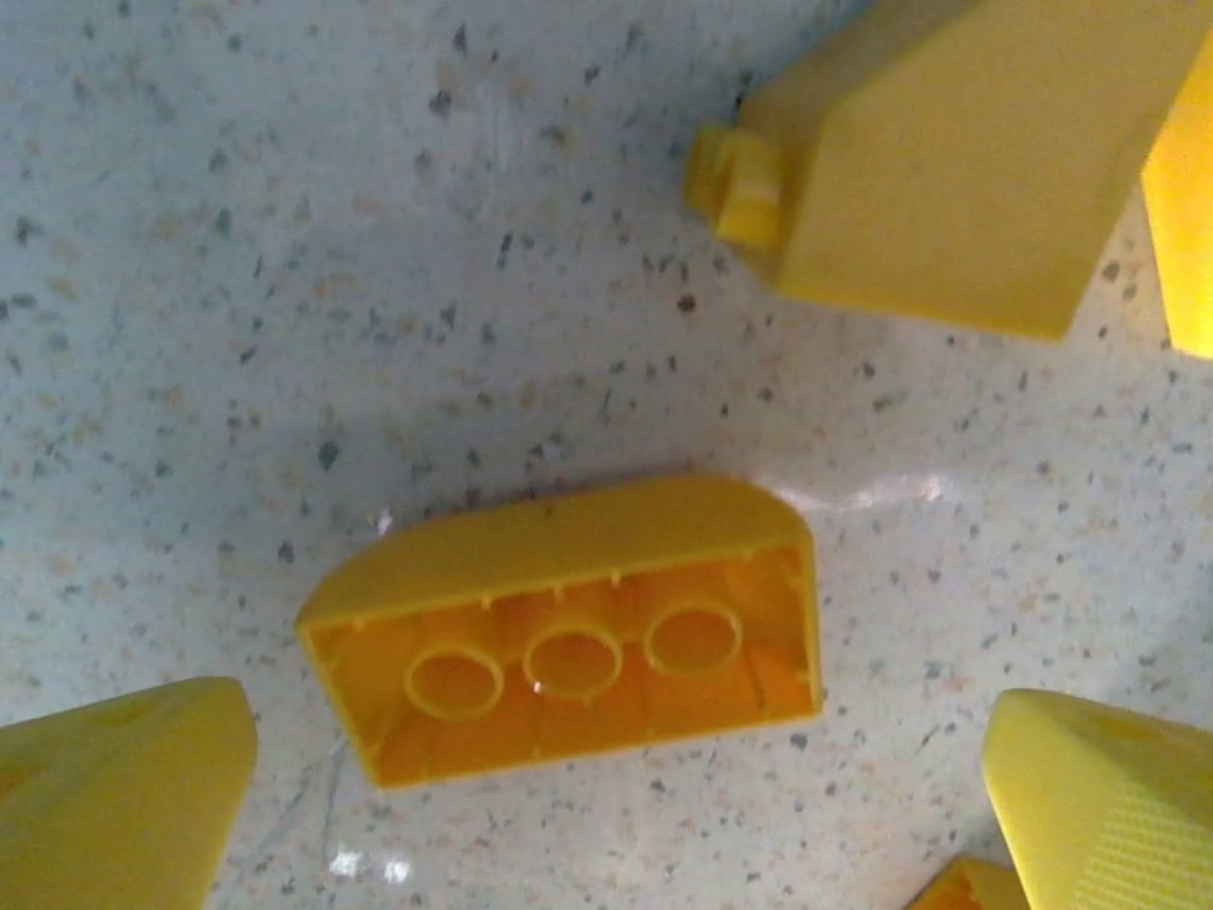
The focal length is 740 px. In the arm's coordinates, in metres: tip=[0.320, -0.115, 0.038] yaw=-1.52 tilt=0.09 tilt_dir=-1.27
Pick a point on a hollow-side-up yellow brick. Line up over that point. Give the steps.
Hollow-side-up yellow brick: at (569, 653)
Going straight down, the gripper lands at: (612, 685)
Offset right in the picture ≈ -0.006 m
Offset up in the picture ≈ 0.003 m
Picture right, in the arm's axes = (cos(yaw), sin(yaw)) = (cos(-1.52), sin(-1.52)) = (0.051, -0.999)
Picture up, in the arm's axes = (-sin(yaw), cos(yaw)) = (0.999, 0.051)
Move = offset right · picture right + offset up · picture up = -0.006 · (0.051, -0.999) + 0.003 · (0.999, 0.051) = (0.003, 0.006) m
Target = tip + move = (0.320, -0.115) + (0.003, 0.006) = (0.323, -0.109) m
Length of the move = √(0.003² + 0.006²) = 0.007 m
Lined up before the move (within 0.02 m)? 0.007 < 0.02, so yes
